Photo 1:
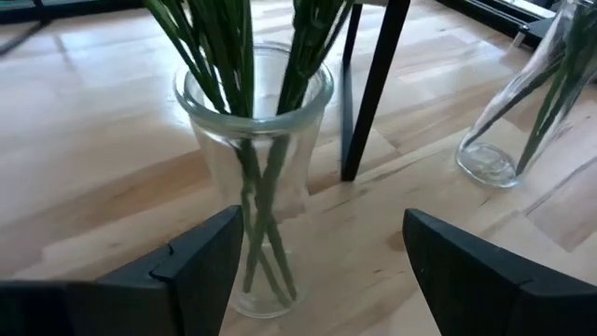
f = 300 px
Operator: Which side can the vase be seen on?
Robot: right
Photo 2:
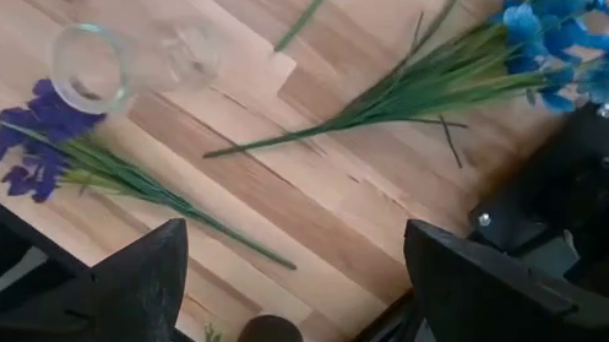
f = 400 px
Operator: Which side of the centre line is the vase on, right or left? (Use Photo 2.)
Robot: left
